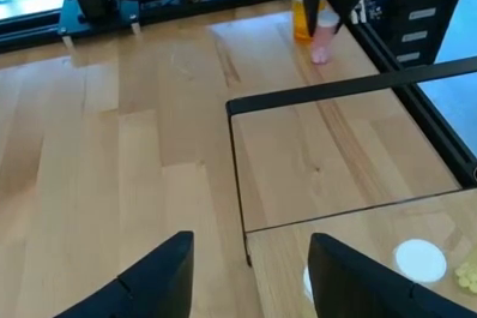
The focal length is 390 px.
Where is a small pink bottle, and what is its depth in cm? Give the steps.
Location: (327, 17)
Opposite edges: (317, 64), (330, 10)
Apparent size = √((330 - 317)² + (64 - 10)²) = 56 px
Physical size ≈ 7.1 cm
Depth = focal length · physical size / apparent size = 390 · 7.1 / 56 = 49.4 cm
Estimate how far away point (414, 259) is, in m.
0.217
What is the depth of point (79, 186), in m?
0.422
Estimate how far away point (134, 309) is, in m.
0.063
